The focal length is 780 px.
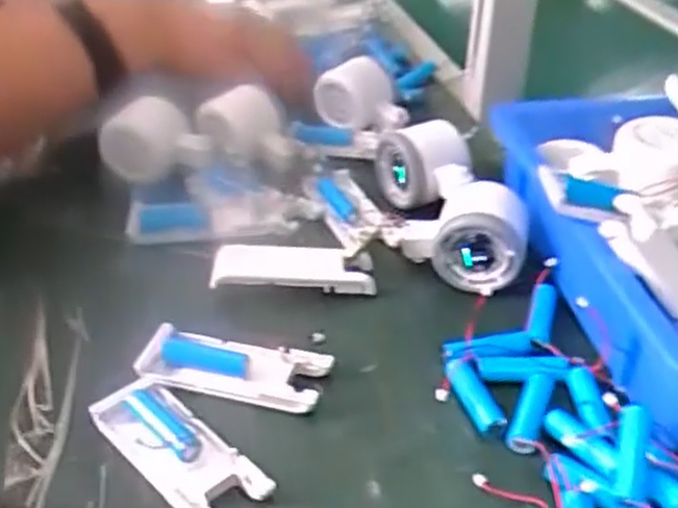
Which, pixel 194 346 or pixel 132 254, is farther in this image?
pixel 132 254

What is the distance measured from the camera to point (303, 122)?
2.208 feet

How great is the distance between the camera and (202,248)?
21.33 inches

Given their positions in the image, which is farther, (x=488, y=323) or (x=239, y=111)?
(x=239, y=111)

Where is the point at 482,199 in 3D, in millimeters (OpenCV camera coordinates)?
(96, -36, 514)

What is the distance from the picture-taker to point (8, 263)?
535mm

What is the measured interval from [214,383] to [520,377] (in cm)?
17.3

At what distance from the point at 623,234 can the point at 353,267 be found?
17.7 centimetres

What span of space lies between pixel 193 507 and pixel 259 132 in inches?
12.97

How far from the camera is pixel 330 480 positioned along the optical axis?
0.392 meters

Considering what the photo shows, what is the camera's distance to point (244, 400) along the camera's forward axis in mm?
435

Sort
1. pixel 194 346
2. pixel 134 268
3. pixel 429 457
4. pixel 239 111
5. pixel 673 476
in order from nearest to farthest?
1. pixel 673 476
2. pixel 429 457
3. pixel 194 346
4. pixel 134 268
5. pixel 239 111

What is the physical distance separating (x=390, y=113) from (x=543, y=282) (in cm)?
23.8

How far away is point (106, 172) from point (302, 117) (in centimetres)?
16.9

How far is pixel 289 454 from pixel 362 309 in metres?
0.117

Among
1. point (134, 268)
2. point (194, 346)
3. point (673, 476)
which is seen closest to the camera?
point (673, 476)

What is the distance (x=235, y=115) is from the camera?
24.17 inches

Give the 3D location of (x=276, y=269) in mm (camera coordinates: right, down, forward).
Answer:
(-40, 10, 505)

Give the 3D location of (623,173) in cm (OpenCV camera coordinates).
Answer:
(18.0, -5.1, 48.5)

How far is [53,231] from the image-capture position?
570 mm

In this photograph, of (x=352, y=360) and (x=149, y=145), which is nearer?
(x=352, y=360)

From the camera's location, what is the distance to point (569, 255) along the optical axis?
45.6 centimetres

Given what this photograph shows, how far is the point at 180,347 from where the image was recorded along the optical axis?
0.454m
